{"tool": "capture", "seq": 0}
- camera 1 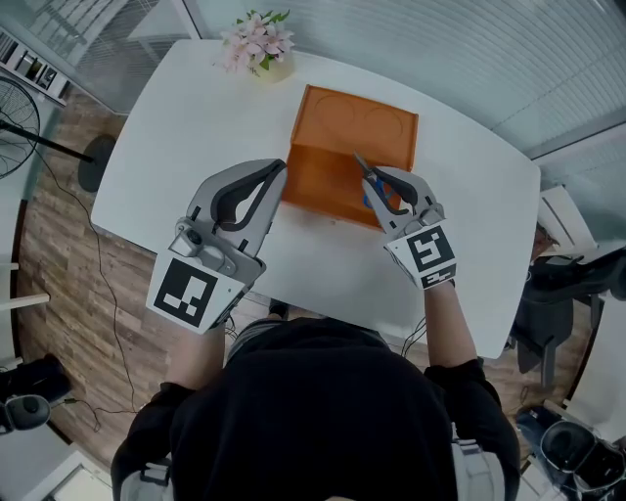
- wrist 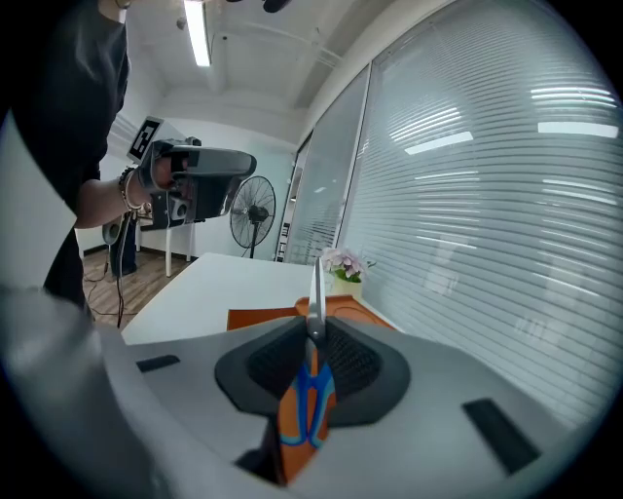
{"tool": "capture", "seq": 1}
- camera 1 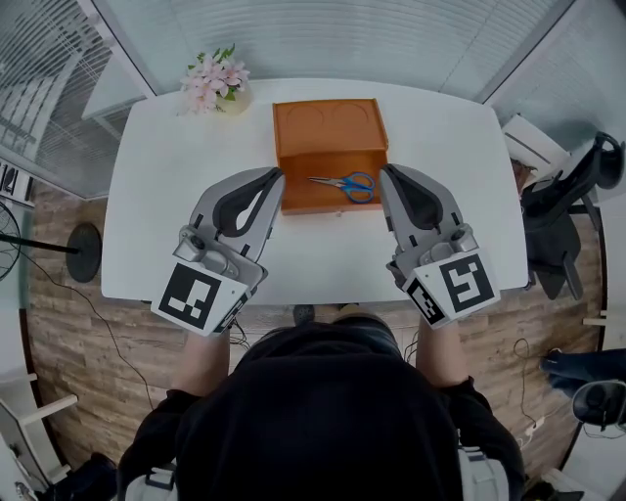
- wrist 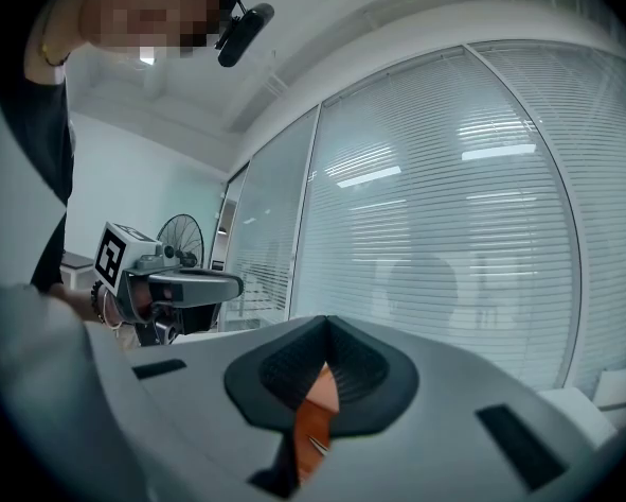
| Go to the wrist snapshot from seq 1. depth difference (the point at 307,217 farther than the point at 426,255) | 0.4 m |
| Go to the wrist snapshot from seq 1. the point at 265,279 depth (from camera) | 0.9 m |
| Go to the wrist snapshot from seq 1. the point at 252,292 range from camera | 1.0 m |
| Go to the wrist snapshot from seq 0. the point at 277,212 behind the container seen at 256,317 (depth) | 2.1 m |
